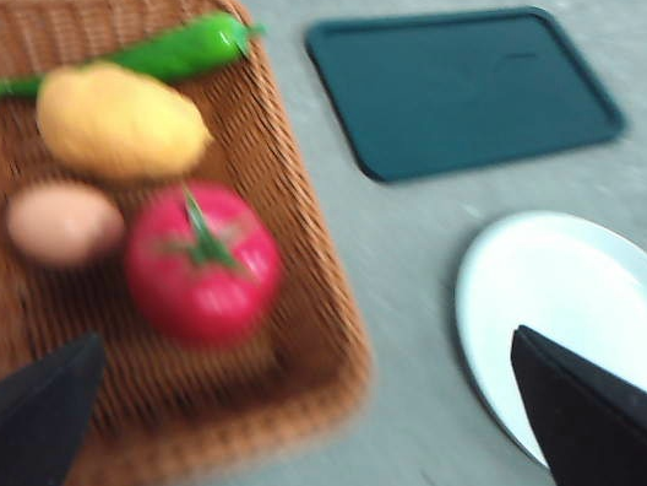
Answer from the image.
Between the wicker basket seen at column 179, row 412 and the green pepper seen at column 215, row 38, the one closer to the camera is the wicker basket.
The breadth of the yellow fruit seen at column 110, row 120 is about 63 mm.
